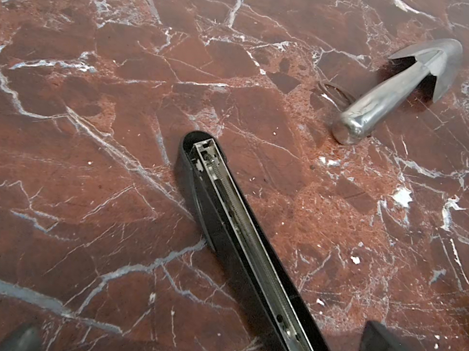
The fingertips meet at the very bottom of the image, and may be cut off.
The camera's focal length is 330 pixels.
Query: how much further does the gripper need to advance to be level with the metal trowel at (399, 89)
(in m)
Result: 0.211
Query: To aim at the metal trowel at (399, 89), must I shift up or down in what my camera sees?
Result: up
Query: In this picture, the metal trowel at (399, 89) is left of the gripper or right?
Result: right
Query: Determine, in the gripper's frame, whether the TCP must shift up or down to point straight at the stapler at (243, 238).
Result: down
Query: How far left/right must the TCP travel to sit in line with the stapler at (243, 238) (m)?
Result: 0.025 to the right
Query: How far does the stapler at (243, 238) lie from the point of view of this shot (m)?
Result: 0.174
